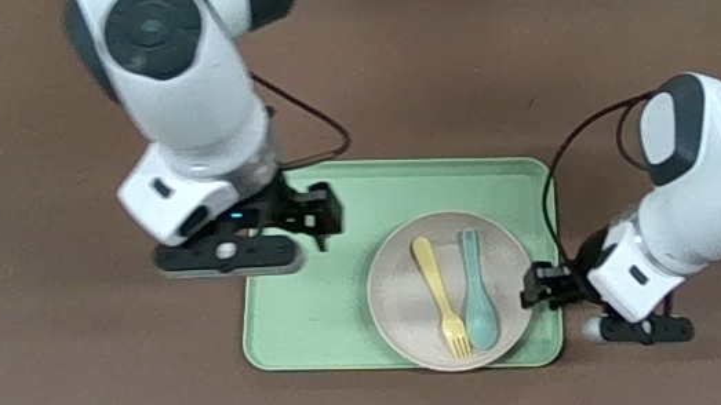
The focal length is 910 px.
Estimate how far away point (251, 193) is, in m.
0.74
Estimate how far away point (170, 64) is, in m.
0.59
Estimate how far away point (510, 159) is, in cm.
117.3
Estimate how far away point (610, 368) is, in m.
1.08
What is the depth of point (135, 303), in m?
1.12
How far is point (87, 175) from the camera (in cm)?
118.5
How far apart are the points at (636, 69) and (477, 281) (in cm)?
37.5
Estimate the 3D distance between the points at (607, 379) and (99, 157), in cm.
70.4
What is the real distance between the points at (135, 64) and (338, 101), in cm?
63.5
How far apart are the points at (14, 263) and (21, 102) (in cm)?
22.9
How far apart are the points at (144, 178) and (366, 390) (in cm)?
45.1
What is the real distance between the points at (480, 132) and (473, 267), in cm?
19.0
